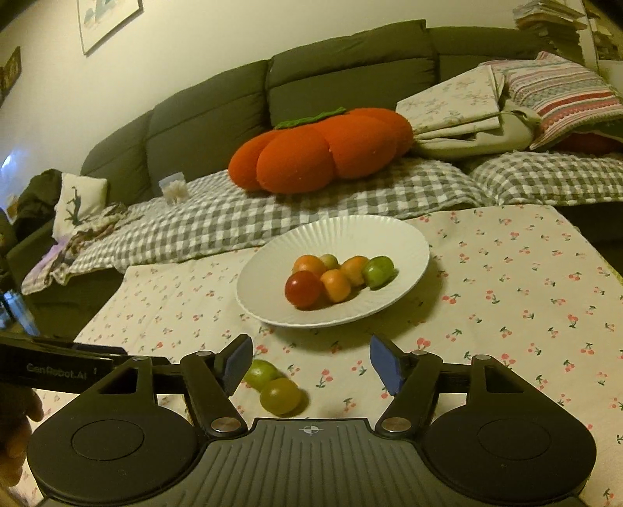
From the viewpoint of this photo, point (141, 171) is 41 inches away.
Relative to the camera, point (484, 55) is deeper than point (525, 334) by 17 inches.
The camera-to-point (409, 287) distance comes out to 9 inches.
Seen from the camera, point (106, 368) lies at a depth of 5 inches.
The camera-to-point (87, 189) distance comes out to 40 inches.
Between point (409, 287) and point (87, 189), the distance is 56 inches.
